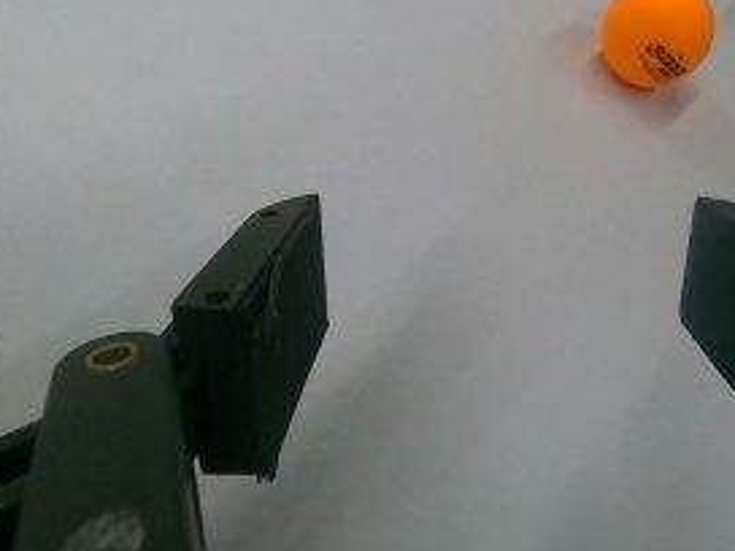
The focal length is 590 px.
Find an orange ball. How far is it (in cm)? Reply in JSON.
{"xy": [657, 31], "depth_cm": 20.3}
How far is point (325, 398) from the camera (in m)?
0.139
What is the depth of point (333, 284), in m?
0.156
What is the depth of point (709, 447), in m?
0.154
